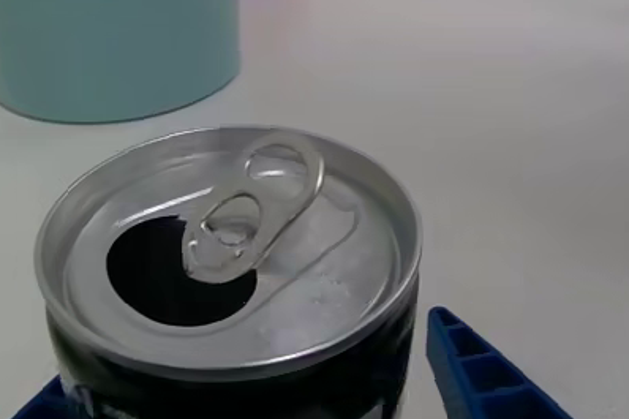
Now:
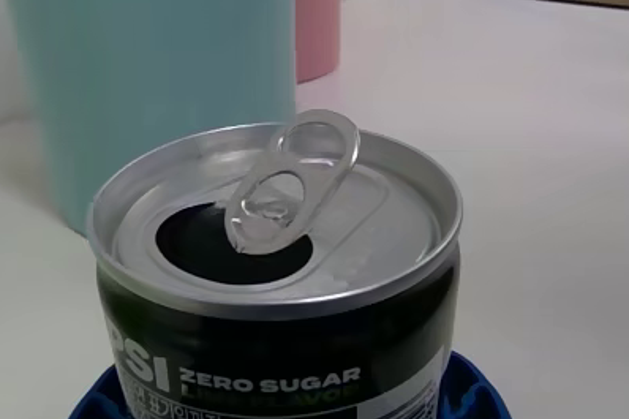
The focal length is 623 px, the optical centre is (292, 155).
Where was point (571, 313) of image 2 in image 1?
[492, 193]
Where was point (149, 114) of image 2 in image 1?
out of view
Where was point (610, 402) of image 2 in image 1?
[514, 269]
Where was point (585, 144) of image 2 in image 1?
[539, 48]
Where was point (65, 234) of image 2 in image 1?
out of view
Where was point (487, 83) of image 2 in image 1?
out of view
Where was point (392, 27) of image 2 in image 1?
out of view
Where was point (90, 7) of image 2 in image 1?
out of view
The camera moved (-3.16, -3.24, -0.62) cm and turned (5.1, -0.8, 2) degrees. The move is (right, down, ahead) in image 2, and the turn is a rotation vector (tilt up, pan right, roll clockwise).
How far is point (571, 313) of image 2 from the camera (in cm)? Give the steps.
In image 1: (492, 193)
Lens distortion: small
With the camera's turn undone = (492, 193) rotated by (-5.1, 0.8, -2) degrees = (506, 242)
Parallax in y = 242 − 313 = -71 px
Pixels from centre = 242 − 155 = 87 px
Depth = (focal length × move down − pixels from centre × move ahead) ÷ parallax = (623 × (-3.24) − 87 × (-0.62)) ÷ (-71) = (-2018.52 − (-53.94)) ÷ (-71) = -1964.58 ÷ (-71) = 27.7 cm
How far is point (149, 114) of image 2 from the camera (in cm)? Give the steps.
In image 1: out of view, so can't triangulate
Estimated depth ≈ 29.9 cm
